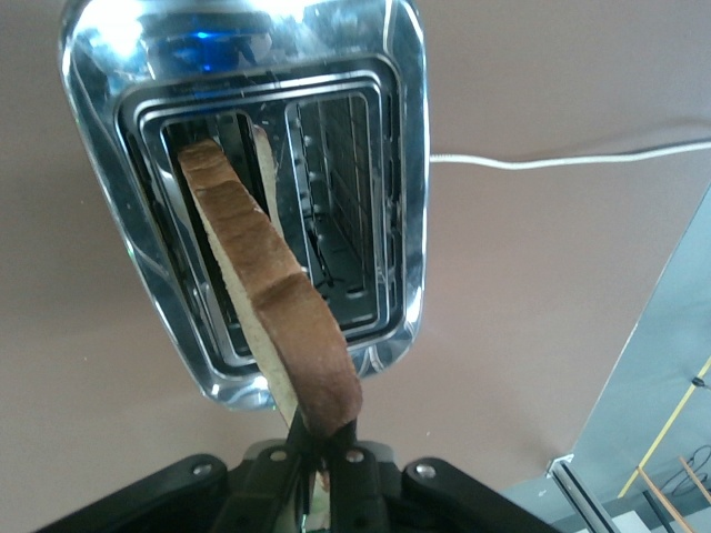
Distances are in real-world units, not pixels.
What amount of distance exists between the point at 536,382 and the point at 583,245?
266 millimetres

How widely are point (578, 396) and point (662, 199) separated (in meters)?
0.395

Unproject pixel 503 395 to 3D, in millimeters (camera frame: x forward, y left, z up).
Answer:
(702, -238, -209)

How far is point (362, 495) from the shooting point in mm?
96

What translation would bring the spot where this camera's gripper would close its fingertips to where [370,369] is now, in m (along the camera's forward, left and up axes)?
(0.125, -0.019, -0.008)

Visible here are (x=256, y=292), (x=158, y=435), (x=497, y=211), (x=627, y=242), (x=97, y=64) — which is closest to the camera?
(x=256, y=292)

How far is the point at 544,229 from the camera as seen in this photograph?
1.710 feet

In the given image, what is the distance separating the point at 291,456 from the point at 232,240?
7.0 cm

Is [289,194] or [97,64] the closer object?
[97,64]

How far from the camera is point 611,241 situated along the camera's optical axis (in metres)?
0.570

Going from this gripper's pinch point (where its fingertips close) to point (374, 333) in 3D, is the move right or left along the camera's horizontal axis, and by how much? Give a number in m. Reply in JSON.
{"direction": "right", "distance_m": 0.021}

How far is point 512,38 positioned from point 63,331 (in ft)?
1.636

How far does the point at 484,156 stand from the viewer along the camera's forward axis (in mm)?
440

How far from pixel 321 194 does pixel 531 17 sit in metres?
0.244

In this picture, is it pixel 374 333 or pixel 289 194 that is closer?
pixel 289 194

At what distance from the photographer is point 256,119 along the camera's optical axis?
18.4 cm

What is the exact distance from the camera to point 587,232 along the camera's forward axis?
0.547m

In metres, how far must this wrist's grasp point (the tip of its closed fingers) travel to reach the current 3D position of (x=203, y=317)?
0.103

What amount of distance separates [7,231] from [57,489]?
0.354 meters

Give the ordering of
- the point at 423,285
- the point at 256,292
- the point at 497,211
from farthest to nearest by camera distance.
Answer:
the point at 497,211, the point at 423,285, the point at 256,292

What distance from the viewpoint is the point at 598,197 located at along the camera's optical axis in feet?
1.701

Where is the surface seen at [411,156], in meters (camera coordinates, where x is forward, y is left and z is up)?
(0.215, -0.027, 0.056)

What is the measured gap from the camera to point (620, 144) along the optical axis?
1.587 ft

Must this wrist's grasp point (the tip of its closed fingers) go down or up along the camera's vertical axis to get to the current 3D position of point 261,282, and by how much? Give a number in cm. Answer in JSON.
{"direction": "up", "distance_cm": 5.5}

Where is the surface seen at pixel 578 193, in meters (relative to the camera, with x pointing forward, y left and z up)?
(0.506, -0.260, 0.088)

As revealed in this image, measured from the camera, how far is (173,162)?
18.4 centimetres

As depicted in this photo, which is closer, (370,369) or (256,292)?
(256,292)
